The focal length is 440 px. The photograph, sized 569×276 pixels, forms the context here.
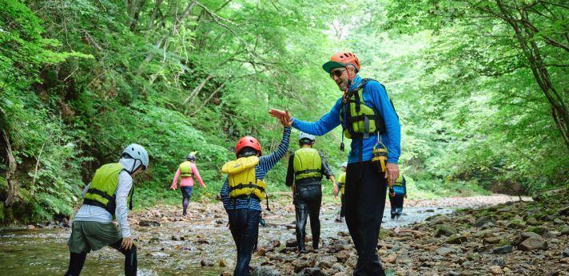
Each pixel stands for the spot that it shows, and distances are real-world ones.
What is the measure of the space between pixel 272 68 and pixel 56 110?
7.86 metres

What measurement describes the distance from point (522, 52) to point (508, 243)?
18.0 feet

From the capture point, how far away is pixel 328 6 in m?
17.3

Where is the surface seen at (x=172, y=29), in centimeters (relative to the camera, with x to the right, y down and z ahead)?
(-429, -414, 1688)

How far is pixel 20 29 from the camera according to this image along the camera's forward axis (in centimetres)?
920

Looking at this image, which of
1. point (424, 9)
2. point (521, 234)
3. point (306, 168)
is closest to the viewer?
point (521, 234)

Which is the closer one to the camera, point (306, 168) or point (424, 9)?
point (306, 168)

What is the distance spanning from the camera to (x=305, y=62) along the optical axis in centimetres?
1762

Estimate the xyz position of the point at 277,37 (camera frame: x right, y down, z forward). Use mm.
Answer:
(-269, -3966, 17469)

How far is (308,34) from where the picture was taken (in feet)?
59.1

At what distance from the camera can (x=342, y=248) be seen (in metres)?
6.94

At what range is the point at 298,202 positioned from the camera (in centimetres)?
753

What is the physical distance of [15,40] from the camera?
7898mm

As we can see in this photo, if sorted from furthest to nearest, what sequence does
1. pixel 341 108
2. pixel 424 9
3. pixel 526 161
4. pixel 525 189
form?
pixel 525 189 > pixel 526 161 > pixel 424 9 > pixel 341 108

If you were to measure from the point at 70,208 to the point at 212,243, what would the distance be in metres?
4.69

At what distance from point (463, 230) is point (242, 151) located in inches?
202

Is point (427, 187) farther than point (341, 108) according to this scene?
Yes

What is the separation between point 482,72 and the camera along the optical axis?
33.9 ft

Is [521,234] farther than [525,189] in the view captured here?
No

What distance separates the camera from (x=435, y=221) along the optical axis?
10.1 metres

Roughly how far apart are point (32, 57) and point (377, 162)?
7506 mm

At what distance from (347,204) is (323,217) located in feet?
34.9

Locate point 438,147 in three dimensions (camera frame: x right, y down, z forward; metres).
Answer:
(13.33, 0.87, 38.28)
